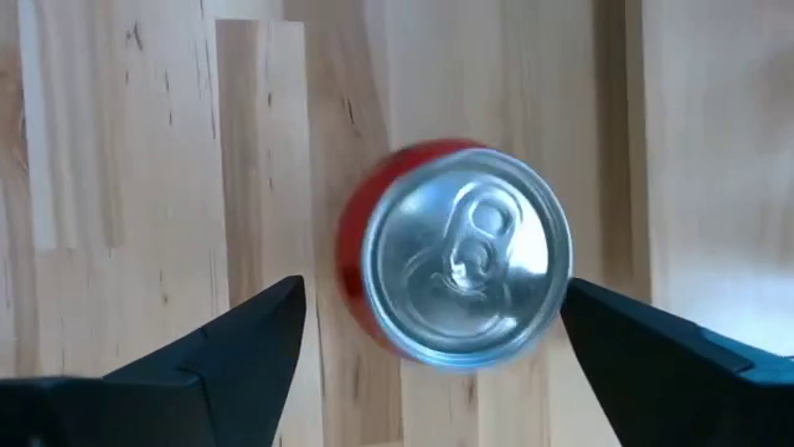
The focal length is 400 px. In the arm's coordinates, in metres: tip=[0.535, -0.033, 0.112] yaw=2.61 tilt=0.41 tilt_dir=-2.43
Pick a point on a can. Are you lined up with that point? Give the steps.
Can: pixel (455, 247)
Spot straight below the gripper: (443, 292)
Error right in the image: about 0.001 m
Error up in the image: about 0.012 m
Image right, in the arm's axes = (cos(yaw), sin(yaw)) = (cos(2.61), sin(2.61)) = (-0.862, 0.507)
Image up, in the arm's axes = (-sin(yaw), cos(yaw)) = (-0.507, -0.862)
Move = error right * image right + error up * image up = 0.001 * (-0.862, 0.507) + 0.012 * (-0.507, -0.862) = (-0.007, -0.010) m
Goal = tip + move = (0.535, -0.033) + (-0.007, -0.010) = (0.528, -0.043) m
Distance to move = sqrt((-0.007)^2 + (-0.010)^2) = 0.012 m
Lined up (within 0.02 m)? 0.012 < 0.02, so yes
